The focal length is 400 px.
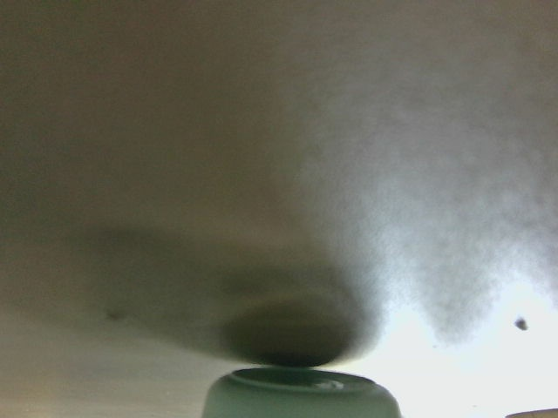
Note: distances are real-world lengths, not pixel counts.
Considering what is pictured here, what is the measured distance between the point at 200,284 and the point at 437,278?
0.140ft

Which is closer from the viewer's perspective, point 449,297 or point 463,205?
point 463,205

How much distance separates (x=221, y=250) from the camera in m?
0.062

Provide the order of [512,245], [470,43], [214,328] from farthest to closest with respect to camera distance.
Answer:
[214,328]
[512,245]
[470,43]

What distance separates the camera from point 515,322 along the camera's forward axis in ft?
0.315

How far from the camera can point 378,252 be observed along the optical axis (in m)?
0.063

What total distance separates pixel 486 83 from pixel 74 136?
0.045 m

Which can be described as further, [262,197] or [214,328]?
[214,328]

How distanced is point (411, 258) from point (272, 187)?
0.028m

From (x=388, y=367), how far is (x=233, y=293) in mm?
92

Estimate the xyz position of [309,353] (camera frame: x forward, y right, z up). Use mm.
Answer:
(123, 9, -44)

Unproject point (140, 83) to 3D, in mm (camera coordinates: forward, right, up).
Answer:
(41, -14, 13)

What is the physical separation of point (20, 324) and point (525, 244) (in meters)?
0.108

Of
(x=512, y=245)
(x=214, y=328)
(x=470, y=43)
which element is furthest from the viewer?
(x=214, y=328)

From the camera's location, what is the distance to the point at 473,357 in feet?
0.424

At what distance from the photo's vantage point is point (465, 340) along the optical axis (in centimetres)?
11.0

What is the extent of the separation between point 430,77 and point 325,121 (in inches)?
0.45

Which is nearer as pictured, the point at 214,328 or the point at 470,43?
the point at 470,43

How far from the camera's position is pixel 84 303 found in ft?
0.273

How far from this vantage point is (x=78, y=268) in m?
0.068

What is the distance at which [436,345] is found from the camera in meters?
0.115

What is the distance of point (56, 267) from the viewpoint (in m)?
0.068

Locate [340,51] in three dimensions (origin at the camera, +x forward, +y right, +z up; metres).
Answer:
(0.038, 0.006, 0.015)
